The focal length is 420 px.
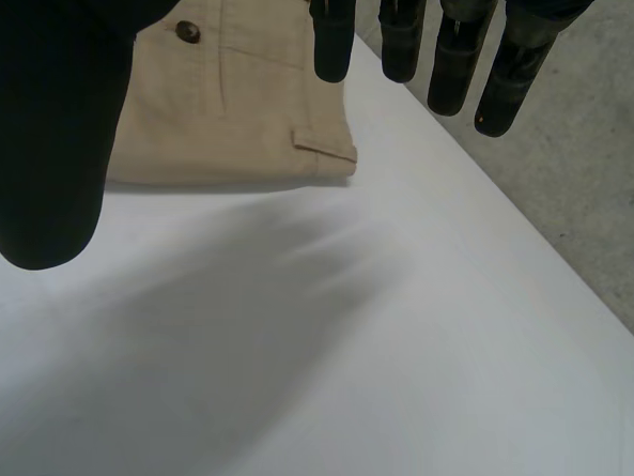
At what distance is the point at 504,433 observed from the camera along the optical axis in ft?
0.826

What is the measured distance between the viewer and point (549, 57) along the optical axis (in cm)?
49.4

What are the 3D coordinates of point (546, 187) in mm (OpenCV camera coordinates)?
(292, -64, 530)

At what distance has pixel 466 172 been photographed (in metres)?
0.523

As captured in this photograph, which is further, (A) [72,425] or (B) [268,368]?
(B) [268,368]

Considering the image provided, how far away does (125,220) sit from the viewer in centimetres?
19.1

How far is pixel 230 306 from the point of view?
0.638 ft

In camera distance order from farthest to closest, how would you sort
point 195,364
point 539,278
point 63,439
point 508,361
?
point 539,278 → point 508,361 → point 195,364 → point 63,439

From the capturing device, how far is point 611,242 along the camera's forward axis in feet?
1.653

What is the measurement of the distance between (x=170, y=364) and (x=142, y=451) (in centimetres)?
3.2

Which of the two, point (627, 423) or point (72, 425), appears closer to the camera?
point (72, 425)

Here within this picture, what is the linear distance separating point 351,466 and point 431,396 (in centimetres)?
7.4

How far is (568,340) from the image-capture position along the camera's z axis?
0.389 metres

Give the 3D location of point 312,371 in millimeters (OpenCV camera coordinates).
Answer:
(-2, 63, 199)

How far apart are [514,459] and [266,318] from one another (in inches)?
6.68

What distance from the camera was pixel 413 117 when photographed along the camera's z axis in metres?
0.541

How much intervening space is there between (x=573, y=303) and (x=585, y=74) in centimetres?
26.3
